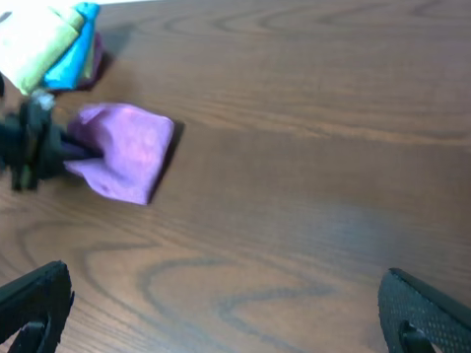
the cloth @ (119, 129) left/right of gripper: left
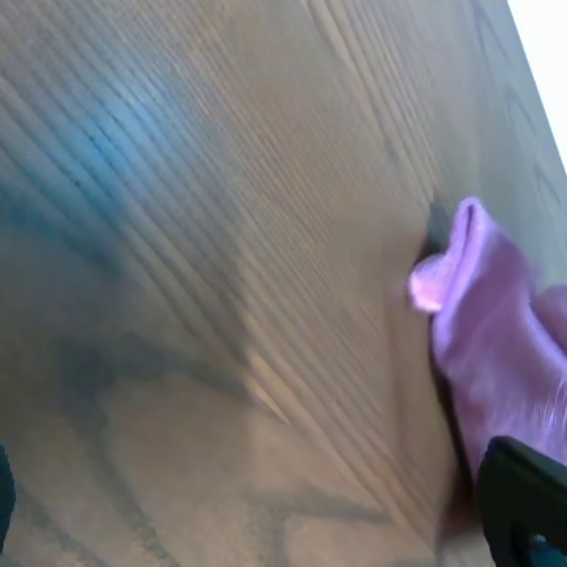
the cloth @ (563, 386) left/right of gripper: right
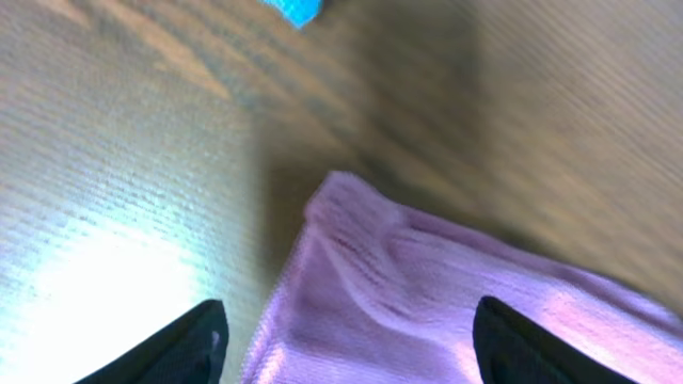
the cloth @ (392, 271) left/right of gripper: right
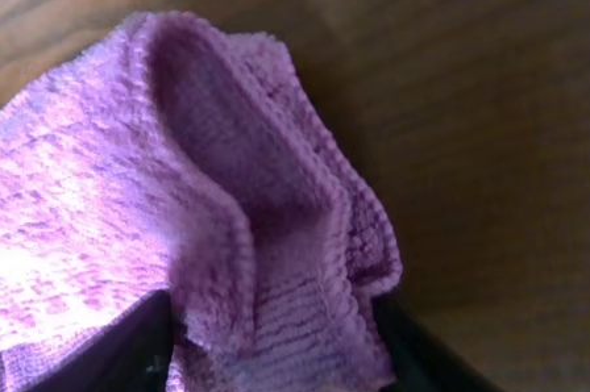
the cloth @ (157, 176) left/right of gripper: left
